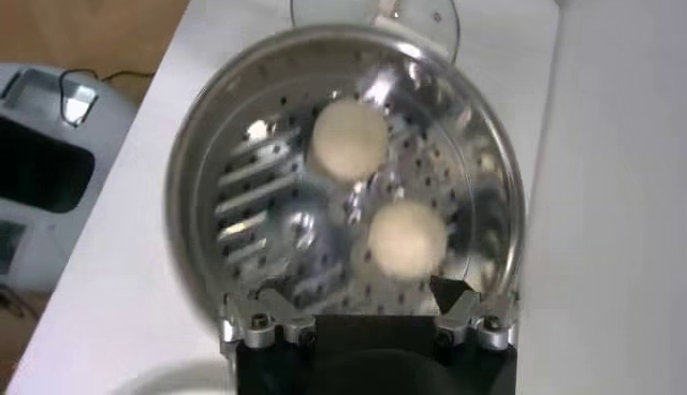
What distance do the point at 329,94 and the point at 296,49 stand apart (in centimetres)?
6.7

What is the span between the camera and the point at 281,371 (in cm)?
13.0

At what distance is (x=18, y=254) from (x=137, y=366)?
27.10 inches

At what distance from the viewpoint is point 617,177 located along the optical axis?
1.456ft

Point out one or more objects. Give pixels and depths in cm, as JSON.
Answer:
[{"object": "steamer", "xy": [344, 172], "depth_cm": 33.4}]

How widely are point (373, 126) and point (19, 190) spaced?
909mm

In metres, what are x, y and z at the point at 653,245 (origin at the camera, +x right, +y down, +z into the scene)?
(0.324, 0.046, 0.373)

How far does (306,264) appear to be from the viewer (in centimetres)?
33.5

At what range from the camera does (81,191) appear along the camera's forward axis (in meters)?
0.868

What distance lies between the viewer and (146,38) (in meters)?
1.237

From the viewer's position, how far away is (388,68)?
1.151 feet

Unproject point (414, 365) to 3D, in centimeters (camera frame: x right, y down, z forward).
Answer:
(2.5, 6.1, 13.3)

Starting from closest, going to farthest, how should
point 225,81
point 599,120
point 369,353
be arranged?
point 369,353, point 225,81, point 599,120

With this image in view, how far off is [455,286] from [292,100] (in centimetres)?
24.4

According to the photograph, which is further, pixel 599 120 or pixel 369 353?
pixel 599 120

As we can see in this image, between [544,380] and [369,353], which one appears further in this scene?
[544,380]

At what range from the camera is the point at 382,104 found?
14.81 inches

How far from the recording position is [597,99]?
0.521 meters
